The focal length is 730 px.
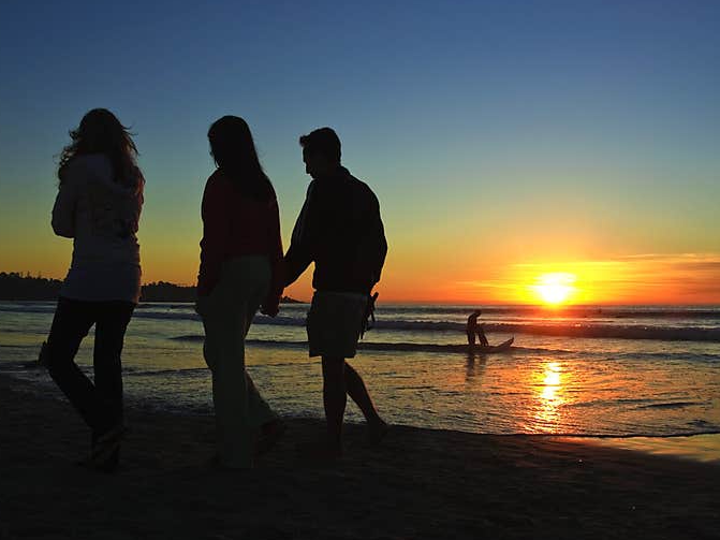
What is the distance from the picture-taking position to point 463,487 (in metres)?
4.25

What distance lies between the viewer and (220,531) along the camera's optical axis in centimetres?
323

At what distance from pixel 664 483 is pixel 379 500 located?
1914 mm

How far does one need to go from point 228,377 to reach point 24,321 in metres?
31.9

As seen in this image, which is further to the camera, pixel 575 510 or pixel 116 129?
pixel 116 129

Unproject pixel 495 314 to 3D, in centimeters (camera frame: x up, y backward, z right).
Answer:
(-401, -6600, 1229)

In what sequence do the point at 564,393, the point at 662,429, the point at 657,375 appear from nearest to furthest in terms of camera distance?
the point at 662,429 < the point at 564,393 < the point at 657,375

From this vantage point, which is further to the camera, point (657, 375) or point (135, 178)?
point (657, 375)

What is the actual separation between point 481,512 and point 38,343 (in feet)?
56.8

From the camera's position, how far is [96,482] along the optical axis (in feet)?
13.5

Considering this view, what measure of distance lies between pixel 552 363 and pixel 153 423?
11.2 metres

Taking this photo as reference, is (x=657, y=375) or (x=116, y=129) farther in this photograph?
(x=657, y=375)

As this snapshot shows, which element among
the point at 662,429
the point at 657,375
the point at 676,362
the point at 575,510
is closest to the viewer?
the point at 575,510

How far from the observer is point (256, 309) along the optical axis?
462 cm

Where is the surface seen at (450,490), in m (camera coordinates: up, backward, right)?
(-1.28, -4.19, 0.52)

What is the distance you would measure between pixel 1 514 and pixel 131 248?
1651 millimetres

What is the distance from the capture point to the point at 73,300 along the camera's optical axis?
422cm

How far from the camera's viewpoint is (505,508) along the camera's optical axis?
3.80m

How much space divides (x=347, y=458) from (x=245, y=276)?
154 centimetres

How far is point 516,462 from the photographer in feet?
16.6

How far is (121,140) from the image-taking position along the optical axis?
4.47 meters

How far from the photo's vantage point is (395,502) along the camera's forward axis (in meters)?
3.85

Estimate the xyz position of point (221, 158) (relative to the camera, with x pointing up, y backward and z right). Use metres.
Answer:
(0.69, -4.52, -0.85)
